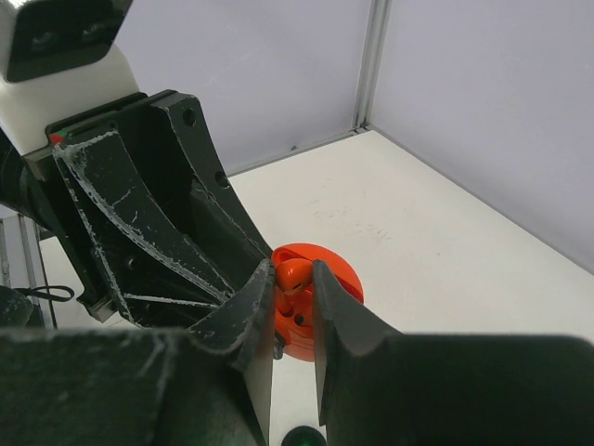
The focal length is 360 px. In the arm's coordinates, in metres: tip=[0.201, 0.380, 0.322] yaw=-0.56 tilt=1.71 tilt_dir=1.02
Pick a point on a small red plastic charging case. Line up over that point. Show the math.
Small red plastic charging case: pixel (298, 324)
Where the gripper would land: (294, 268)
Gap right in the image ≈ 0.003 m
Gap up in the image ≈ -0.010 m
Image right, in the arm's axes = (cos(yaw), sin(yaw)) = (cos(-0.56), sin(-0.56)) = (0.847, -0.531)
Image up, in the arm's axes = (-sin(yaw), cos(yaw)) = (0.531, 0.847)
Move = gap right × image right + gap up × image up = 0.003 × (0.847, -0.531) + (-0.010) × (0.531, 0.847) = (-0.003, -0.010) m
Goal = tip + move = (0.201, 0.380) + (-0.003, -0.010) = (0.198, 0.370) m
Distance to move = √((-0.003)² + (-0.010)²) = 0.010 m
Already lined up (within 0.02 m)? 0.010 < 0.02, so yes
